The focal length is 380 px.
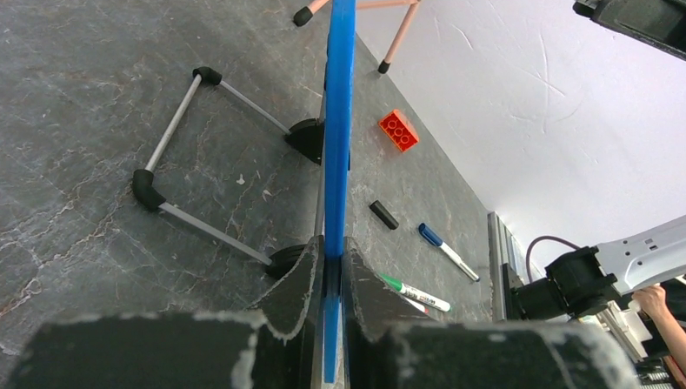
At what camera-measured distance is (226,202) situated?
0.871ft

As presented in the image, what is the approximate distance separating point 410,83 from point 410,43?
8.3 cm

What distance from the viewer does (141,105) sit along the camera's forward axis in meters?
0.25

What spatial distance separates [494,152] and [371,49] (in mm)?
356

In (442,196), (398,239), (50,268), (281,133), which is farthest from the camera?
(442,196)

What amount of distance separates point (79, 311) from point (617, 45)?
88.8 centimetres

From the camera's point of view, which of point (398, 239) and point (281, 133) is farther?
point (398, 239)

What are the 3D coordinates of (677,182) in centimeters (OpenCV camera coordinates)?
(68.0, -2.5, 76.5)

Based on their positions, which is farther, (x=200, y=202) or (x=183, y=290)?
(x=200, y=202)

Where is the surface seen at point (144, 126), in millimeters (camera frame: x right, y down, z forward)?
(-130, -44, 244)

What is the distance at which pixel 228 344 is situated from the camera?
33 mm

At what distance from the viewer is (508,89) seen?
30.80 inches

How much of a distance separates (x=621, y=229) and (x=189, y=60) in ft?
3.05

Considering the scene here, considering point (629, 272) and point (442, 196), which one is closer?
point (629, 272)

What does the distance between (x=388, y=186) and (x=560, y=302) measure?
0.33 meters

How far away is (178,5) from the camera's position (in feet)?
1.14

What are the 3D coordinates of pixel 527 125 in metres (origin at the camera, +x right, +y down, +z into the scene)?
(0.391, -0.146, 0.800)

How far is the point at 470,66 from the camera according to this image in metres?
0.79

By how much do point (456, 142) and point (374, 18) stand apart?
32.3 centimetres

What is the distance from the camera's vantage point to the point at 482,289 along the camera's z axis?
0.56 metres

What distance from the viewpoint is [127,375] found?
32mm

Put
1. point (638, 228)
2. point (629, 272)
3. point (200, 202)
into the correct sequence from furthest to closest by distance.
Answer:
point (638, 228), point (629, 272), point (200, 202)

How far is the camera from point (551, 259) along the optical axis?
0.91 metres
